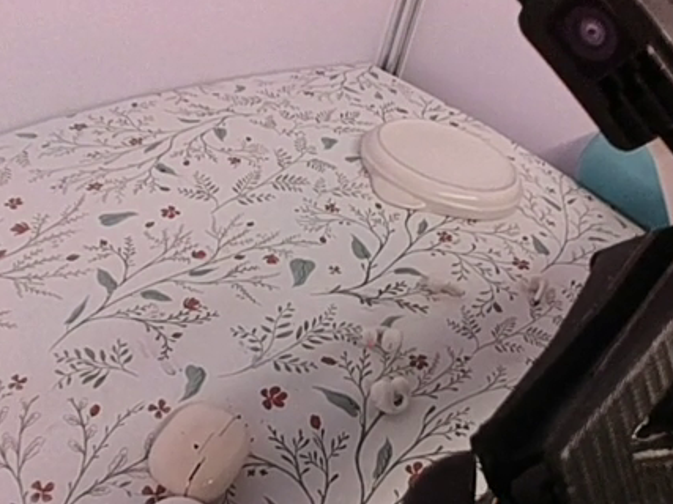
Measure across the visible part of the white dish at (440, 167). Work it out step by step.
Real size ~ 17.3 cm
Edges: (359, 153), (520, 183)
Size in the image = sqrt((520 - 359)**2 + (183 - 153)**2) = 164 px
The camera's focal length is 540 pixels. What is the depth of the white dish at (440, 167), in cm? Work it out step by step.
Depth = focal length * real size / size in the image = 540 * 17.3 / 164 = 57.0 cm
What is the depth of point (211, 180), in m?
0.448
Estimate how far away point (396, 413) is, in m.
0.329
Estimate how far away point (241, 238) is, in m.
0.403
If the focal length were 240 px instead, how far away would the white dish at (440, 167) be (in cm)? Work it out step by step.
Depth = focal length * real size / size in the image = 240 * 17.3 / 164 = 25.3 cm
